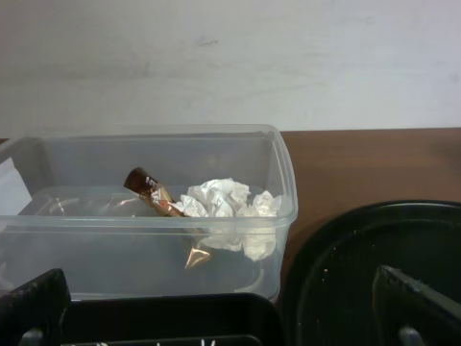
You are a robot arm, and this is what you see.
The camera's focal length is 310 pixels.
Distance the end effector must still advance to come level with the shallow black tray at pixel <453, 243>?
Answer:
Around 19.8 cm to go.
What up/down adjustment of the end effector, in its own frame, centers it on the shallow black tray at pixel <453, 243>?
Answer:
The TCP, moving up or down in the gripper frame to center on the shallow black tray at pixel <453, 243>, needs to go 14.4 cm down.
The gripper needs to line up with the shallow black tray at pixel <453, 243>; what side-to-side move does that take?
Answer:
25.2 cm right to line up with the shallow black tray at pixel <453, 243>.
